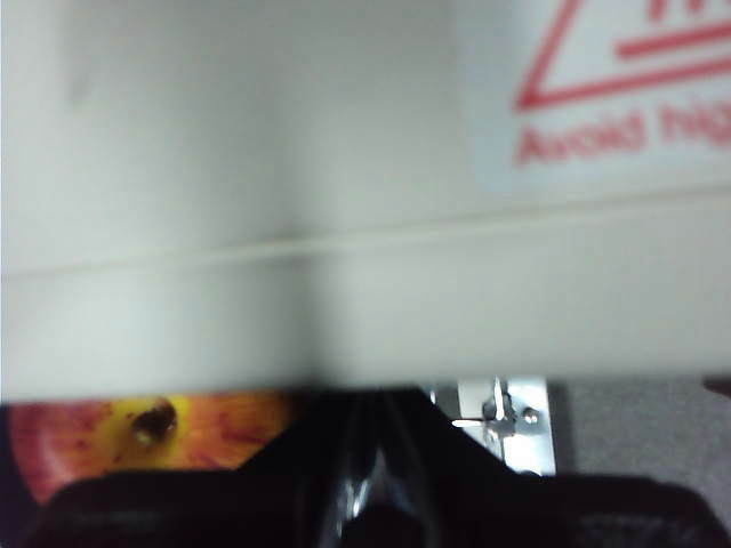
* **the apple at (137, 434) distance to camera:** 4.4 inches.
* **the spot at (170, 363) to the apple at (137, 434) straight line:** 2.7 inches.
* **closest between the spot at (21, 434) and the spot at (610, 414):** The spot at (21, 434).
* **camera range to the spot at (274, 330):** 2.1 inches.
* **the spot at (174, 450) behind the spot at (184, 478) (depth):** 2.1 inches.
